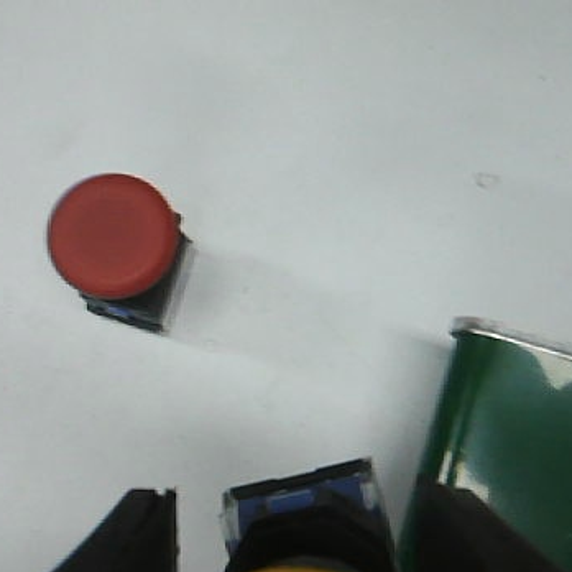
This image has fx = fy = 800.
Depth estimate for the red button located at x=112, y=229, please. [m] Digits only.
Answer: 0.241
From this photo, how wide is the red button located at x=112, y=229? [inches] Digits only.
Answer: 1.5
